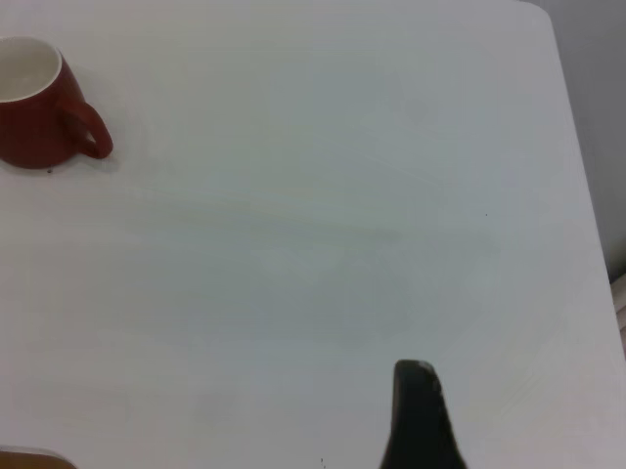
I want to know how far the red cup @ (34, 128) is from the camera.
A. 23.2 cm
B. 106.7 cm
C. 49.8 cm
C
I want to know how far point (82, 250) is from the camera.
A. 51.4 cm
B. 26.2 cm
A
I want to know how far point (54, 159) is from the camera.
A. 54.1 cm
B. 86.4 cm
A
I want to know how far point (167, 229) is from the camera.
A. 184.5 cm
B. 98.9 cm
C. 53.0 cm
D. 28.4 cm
C
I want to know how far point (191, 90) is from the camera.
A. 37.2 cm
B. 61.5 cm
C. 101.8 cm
B
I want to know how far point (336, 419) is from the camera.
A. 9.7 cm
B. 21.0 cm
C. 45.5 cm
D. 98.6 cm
C
